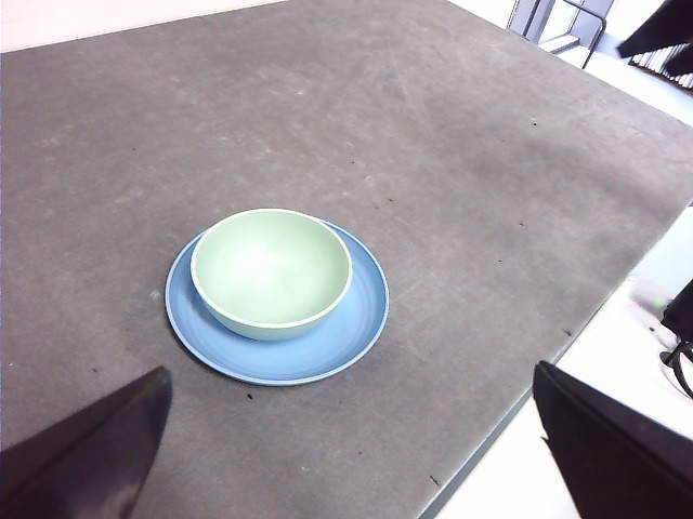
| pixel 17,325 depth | 16.0 inches |
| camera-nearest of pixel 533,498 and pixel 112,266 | Pixel 533,498 |
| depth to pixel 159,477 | 13.7 inches |
